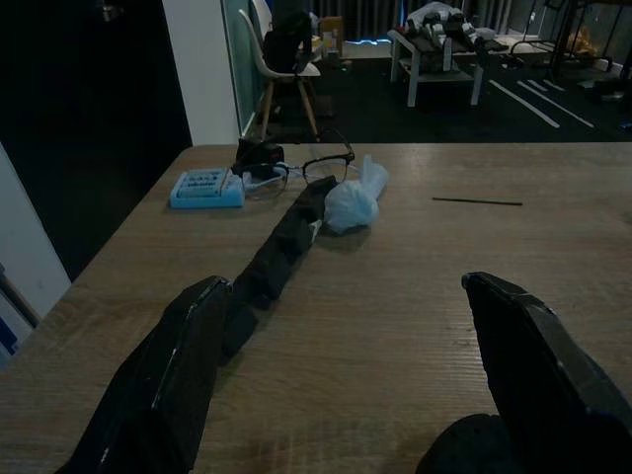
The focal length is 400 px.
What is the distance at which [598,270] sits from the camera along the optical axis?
0.357 meters

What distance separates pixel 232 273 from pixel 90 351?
12.7 cm

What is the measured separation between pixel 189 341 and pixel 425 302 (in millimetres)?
277

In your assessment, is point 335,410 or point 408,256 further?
point 408,256

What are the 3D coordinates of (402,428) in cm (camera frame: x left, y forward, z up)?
(-5.0, 24.3, -11.7)

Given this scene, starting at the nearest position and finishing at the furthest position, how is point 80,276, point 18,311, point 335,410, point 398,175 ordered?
1. point 335,410
2. point 80,276
3. point 398,175
4. point 18,311

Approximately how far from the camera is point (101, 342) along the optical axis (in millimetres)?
309

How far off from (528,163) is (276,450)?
48.9 centimetres

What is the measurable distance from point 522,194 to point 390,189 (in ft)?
0.507

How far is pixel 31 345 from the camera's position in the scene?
310 millimetres

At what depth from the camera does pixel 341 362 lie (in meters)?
0.285

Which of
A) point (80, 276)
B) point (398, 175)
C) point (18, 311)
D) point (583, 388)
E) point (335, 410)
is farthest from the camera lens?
point (18, 311)

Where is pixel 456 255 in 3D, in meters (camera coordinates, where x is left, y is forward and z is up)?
(-0.130, 0.382, -0.019)

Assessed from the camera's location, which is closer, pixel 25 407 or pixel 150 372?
pixel 150 372

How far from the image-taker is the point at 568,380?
0.067 meters

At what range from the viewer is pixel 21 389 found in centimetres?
27.7

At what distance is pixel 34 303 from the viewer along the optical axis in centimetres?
74.4

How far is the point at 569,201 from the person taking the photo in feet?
1.494

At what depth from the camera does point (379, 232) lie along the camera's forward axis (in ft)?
1.371

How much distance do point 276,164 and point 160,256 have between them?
18.2 centimetres

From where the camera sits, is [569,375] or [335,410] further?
[335,410]

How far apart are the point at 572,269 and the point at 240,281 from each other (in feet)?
0.956

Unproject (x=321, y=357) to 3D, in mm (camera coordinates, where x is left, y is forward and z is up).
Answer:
(-1, 288, -88)
